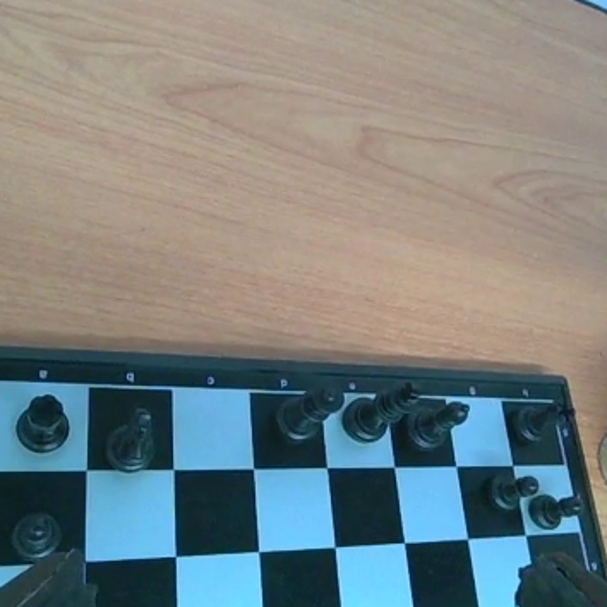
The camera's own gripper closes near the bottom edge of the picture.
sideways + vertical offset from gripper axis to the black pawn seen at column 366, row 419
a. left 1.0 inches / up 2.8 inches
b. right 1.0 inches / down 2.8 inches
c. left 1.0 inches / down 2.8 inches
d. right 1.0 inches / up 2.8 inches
b. right 1.0 inches / down 2.8 inches
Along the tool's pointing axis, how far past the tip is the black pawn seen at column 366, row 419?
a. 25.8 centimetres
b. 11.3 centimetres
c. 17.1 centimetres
c. 17.1 centimetres
